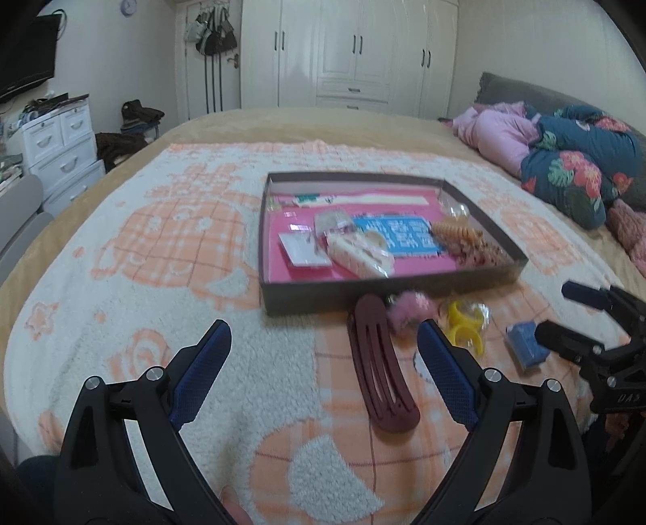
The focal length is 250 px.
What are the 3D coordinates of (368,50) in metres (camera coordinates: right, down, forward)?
(0.477, -2.167, 1.903)

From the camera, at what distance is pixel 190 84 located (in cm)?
227.3

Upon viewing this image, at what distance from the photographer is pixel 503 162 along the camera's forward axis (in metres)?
0.69

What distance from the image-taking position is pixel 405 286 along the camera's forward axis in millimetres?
197

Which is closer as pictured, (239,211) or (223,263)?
(223,263)

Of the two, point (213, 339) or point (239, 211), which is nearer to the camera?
point (213, 339)

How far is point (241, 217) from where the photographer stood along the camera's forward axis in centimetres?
31.3

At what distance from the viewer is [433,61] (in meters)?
1.96

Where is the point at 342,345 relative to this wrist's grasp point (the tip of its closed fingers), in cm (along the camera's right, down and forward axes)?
(1.6, 3.2, 5.1)

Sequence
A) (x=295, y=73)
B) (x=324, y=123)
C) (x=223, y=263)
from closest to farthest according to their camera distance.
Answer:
(x=223, y=263), (x=324, y=123), (x=295, y=73)

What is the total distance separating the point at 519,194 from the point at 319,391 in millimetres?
697

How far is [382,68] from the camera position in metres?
2.05

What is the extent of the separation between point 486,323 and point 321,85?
2.70 m

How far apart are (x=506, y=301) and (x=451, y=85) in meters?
3.13

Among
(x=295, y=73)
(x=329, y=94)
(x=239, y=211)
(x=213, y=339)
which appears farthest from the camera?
(x=329, y=94)

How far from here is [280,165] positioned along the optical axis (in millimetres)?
466

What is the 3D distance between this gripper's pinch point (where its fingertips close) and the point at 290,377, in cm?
5.9

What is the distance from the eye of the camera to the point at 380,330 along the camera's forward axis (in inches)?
6.97

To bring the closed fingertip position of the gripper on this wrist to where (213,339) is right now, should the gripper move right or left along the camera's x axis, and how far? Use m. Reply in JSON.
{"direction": "left", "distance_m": 0.044}

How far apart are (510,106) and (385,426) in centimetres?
195.8

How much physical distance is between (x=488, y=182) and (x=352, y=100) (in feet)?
7.54

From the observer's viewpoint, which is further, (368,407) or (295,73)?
(295,73)

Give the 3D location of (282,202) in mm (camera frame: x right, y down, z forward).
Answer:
(-57, -80, 351)

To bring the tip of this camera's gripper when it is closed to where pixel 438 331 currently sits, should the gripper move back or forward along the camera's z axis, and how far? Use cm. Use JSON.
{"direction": "back", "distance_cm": 3.5}

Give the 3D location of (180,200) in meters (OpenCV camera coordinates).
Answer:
(-0.226, -0.091, 0.343)

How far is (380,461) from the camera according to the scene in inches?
4.43

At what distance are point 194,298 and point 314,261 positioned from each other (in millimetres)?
118
